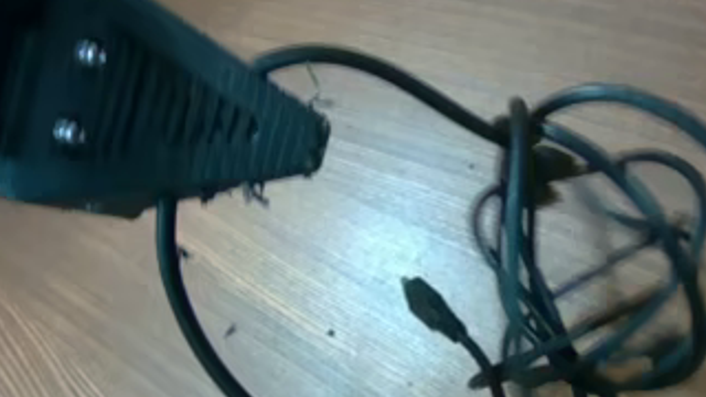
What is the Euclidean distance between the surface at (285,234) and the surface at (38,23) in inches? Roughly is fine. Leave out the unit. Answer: 14
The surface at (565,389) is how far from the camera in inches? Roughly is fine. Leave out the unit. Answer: 15
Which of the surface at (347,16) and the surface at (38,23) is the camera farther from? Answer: surface at (347,16)
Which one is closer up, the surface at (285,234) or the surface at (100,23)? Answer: surface at (100,23)
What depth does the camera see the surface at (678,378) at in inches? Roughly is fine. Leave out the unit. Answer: 14
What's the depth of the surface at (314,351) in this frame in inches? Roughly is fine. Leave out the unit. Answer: 18
